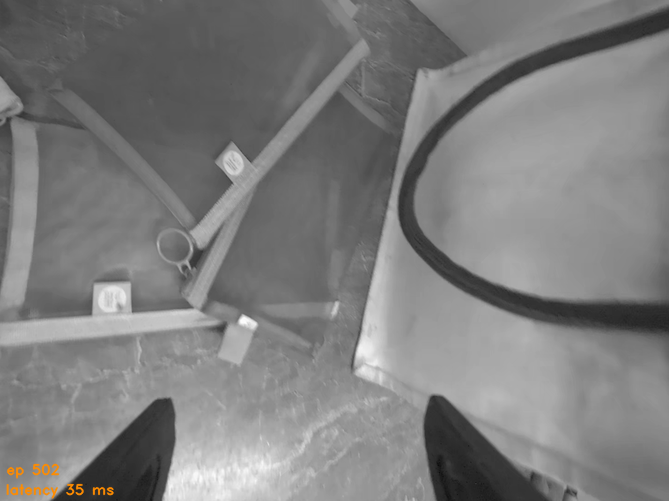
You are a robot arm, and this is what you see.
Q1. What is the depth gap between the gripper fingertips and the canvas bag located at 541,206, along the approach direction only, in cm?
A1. 11.0

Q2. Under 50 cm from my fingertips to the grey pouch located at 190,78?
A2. Yes.

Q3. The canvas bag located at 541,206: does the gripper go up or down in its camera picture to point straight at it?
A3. up

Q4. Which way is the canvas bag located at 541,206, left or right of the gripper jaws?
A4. right

